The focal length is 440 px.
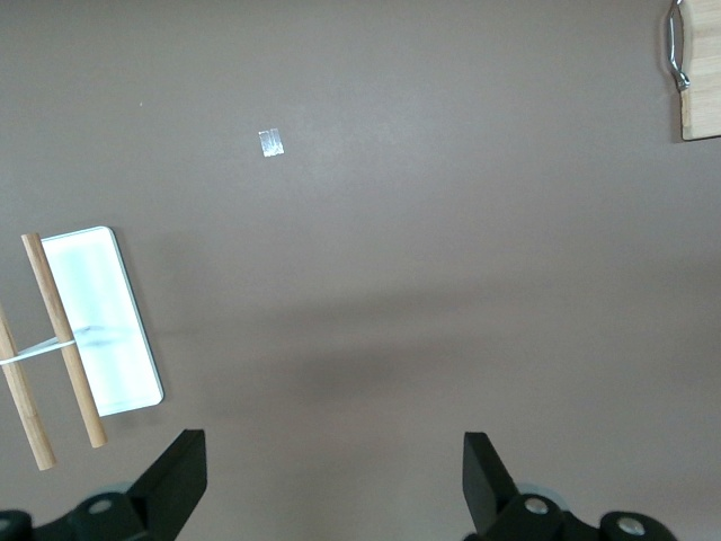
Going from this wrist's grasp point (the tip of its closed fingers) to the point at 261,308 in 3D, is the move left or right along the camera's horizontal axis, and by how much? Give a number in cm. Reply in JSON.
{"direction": "left", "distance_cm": 12.2}

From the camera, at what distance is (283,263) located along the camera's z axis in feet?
1.83

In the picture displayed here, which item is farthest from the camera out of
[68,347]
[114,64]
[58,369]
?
[58,369]

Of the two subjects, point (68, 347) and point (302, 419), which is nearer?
point (68, 347)

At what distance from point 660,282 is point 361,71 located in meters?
0.47

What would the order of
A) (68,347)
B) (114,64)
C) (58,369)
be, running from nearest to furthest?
(68,347)
(114,64)
(58,369)

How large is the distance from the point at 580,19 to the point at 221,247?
0.52 metres

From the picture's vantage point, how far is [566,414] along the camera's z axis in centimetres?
59.7

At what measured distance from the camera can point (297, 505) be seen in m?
0.61

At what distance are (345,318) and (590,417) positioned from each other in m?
0.37

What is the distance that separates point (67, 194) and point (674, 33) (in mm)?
772

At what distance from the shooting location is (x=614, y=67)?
0.53 m

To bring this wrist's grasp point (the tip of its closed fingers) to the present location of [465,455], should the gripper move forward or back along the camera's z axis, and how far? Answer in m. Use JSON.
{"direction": "back", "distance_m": 0.020}

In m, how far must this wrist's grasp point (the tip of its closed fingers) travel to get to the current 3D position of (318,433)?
0.46

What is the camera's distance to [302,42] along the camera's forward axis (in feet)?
1.71

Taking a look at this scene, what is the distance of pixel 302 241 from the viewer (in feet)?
1.82

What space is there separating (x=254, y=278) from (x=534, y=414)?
0.42m

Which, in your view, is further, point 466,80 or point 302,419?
point 302,419

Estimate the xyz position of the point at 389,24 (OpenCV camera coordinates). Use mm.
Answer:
(30, -301, 519)

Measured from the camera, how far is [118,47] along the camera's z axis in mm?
517

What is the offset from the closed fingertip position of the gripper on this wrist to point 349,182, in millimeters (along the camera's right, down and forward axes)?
(-7, -179, 381)

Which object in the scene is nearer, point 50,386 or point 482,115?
point 482,115

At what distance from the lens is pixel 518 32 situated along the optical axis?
1.717 ft

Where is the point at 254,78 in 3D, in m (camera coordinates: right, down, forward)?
(-0.133, -0.238, 0.525)

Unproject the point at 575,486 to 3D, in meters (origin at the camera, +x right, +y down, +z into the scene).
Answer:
(0.299, 0.299, 0.613)

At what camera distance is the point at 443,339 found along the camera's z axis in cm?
57.8

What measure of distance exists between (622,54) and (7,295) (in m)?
0.83
